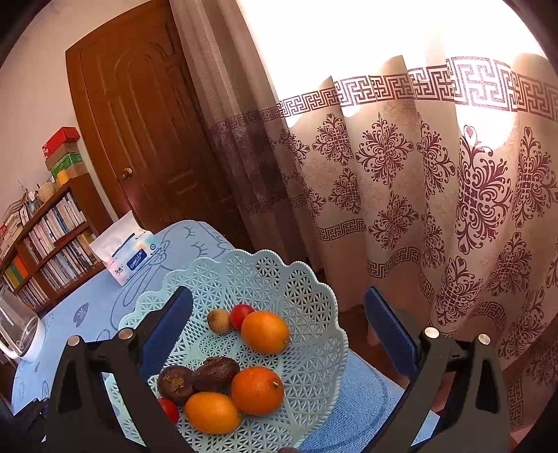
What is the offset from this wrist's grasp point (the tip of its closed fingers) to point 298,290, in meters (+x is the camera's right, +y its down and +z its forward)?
(0.018, 0.018, 0.055)

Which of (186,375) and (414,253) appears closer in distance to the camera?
(186,375)

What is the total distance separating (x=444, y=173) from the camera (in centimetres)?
24.0

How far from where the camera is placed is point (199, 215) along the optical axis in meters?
1.32

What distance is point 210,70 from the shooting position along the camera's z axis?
683mm

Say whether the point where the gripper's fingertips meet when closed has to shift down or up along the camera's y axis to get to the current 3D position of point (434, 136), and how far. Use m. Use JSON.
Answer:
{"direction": "up", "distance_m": 0.170}

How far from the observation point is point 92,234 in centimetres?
91.2

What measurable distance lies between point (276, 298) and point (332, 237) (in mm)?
509

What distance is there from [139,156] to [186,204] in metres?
0.44

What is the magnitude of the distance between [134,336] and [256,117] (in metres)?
0.89

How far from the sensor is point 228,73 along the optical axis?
2.266 ft

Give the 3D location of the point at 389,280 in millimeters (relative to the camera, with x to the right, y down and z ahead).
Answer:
(299, 138, 501)

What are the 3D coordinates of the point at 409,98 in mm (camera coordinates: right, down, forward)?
(242, -238, 282)

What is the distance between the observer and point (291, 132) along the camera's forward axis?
534mm

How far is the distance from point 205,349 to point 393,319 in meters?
0.18

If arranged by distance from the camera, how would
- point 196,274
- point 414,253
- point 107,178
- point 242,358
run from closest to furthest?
point 242,358 → point 196,274 → point 414,253 → point 107,178

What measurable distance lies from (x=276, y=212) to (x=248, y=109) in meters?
0.48

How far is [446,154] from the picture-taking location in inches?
8.67

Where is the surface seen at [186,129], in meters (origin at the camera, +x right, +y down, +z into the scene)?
(-0.541, -0.593, 1.104)

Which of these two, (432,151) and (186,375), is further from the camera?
(432,151)

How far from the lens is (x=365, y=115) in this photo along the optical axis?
0.30 meters

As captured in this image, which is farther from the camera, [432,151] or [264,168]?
[264,168]

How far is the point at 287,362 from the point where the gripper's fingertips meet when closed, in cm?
8.3

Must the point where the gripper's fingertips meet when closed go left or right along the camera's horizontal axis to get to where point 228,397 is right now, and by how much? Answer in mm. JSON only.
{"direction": "left", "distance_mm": 37}

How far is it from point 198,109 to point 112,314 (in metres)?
1.20

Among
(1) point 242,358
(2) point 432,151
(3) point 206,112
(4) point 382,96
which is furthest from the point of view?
(3) point 206,112

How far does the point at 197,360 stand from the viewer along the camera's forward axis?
17.6 centimetres
